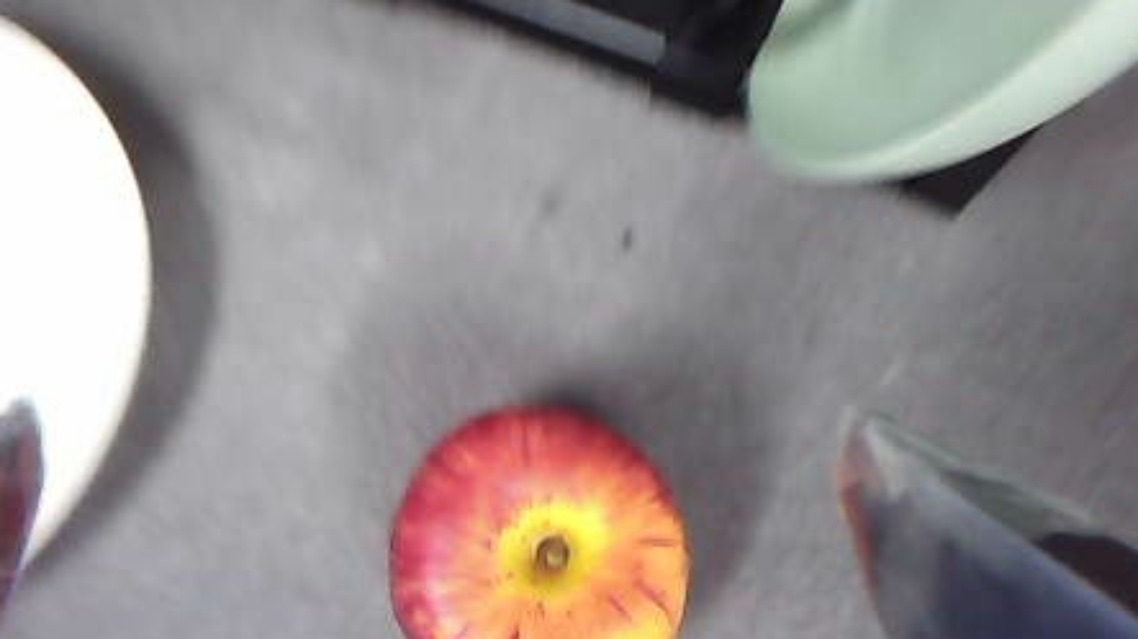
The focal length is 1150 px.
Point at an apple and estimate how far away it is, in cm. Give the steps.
Position in the image: (538, 529)
Edge pixels: (407, 497), (675, 631)
Apparent size = sqrt((675 - 407)^2 + (631 - 497)^2) = 300 px
Real size ≈ 6.4 cm
Depth = focal length * real size / apparent size = 1150 * 6.4 / 300 = 24.5 cm
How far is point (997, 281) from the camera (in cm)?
31.9
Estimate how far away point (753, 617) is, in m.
0.299
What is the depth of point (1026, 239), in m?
0.322
